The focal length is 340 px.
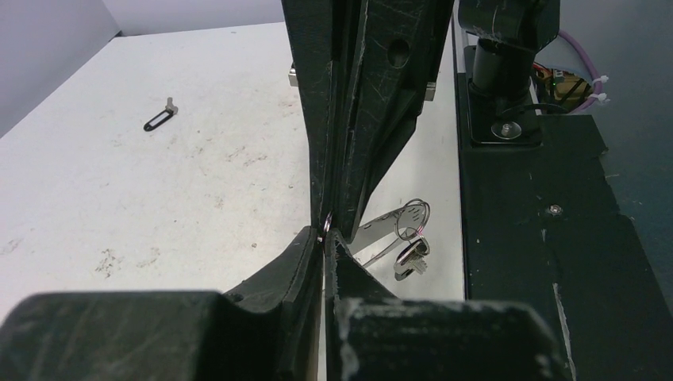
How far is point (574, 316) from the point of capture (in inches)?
9.83

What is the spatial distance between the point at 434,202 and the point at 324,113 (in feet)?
0.743

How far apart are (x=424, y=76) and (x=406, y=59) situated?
3.9 cm

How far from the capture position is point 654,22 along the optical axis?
1.505ft

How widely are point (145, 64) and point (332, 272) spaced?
69.8 centimetres

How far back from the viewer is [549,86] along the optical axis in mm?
419

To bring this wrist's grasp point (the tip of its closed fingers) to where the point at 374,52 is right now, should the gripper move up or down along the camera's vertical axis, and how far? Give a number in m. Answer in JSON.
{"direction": "up", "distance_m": 0.069}

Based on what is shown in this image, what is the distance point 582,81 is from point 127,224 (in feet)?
1.836

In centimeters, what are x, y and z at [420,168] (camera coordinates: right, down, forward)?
(9.1, -2.8, 36.5)

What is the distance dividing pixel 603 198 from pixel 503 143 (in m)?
0.101

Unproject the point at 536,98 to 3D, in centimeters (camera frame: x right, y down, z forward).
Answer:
(24.4, -11.6, 41.1)

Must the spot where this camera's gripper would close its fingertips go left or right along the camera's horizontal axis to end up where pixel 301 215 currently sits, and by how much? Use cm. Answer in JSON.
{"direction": "left", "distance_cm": 2.8}

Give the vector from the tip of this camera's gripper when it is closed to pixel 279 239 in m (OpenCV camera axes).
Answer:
(-0.049, 0.027, 0.187)

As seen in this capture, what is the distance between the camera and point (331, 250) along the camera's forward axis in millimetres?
112

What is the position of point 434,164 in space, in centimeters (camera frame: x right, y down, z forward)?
(10.6, -3.2, 36.5)

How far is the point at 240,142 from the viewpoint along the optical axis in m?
0.441

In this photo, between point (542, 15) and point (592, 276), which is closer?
point (592, 276)

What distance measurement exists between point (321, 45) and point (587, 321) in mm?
267

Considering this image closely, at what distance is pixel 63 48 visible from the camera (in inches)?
26.61

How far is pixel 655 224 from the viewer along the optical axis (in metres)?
0.283

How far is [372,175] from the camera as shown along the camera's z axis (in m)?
0.152

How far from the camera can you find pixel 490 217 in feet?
1.028

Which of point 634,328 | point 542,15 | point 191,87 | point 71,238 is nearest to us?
point 634,328

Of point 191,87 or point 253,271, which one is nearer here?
point 253,271

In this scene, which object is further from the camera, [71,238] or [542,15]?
[71,238]

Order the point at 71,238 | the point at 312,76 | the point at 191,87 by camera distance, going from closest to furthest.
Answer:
the point at 312,76 → the point at 71,238 → the point at 191,87

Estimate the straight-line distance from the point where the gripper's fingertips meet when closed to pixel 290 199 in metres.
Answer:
0.222
